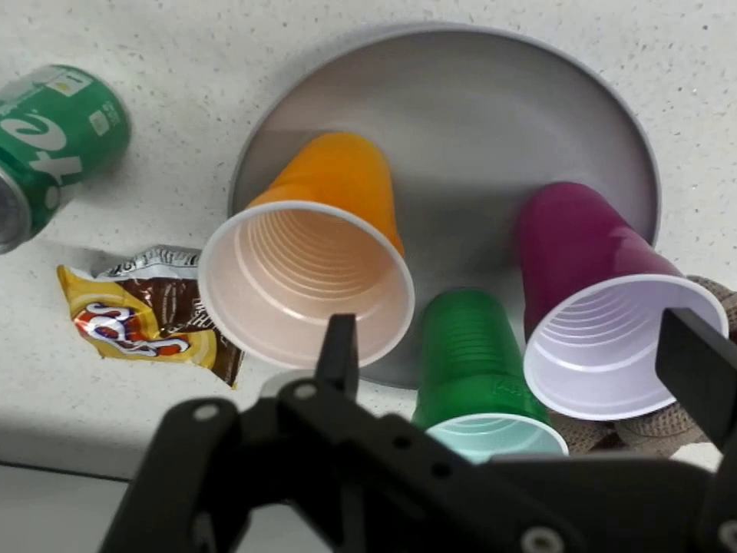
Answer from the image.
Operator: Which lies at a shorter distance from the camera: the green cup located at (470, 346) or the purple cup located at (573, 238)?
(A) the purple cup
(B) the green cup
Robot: A
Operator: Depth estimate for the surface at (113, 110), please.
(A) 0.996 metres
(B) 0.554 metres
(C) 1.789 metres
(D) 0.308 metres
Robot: D
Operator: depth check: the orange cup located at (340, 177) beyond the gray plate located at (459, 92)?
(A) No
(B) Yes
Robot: A
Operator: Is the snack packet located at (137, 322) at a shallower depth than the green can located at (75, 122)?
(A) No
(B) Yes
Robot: A
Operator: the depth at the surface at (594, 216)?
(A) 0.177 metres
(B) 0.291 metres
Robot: B
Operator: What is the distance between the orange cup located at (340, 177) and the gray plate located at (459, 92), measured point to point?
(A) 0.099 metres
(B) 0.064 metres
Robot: A
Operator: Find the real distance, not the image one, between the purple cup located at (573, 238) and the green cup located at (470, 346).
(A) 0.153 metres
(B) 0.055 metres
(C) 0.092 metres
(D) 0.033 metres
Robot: C
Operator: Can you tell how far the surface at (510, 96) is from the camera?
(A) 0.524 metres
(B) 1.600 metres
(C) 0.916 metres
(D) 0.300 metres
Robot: D
